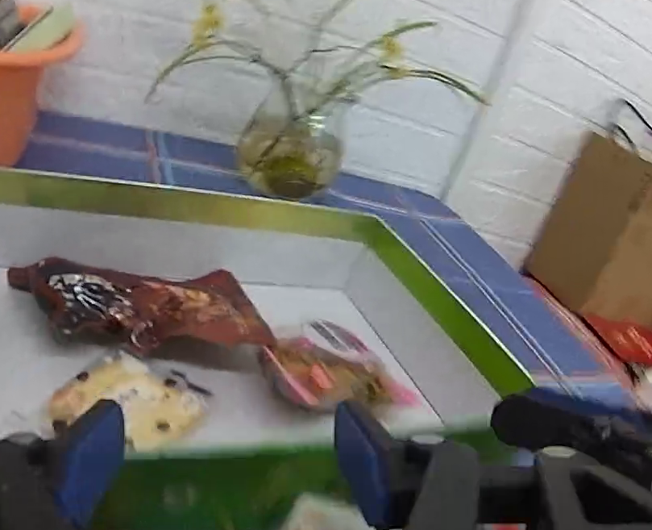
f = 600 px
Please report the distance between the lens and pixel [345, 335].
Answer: 34.6 centimetres
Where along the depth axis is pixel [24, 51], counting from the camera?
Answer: 37.0 centimetres
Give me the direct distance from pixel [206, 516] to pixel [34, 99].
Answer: 34.7 centimetres
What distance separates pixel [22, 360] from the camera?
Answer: 28.3 centimetres
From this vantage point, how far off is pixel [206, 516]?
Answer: 22.0 centimetres
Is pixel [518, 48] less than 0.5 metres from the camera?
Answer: No
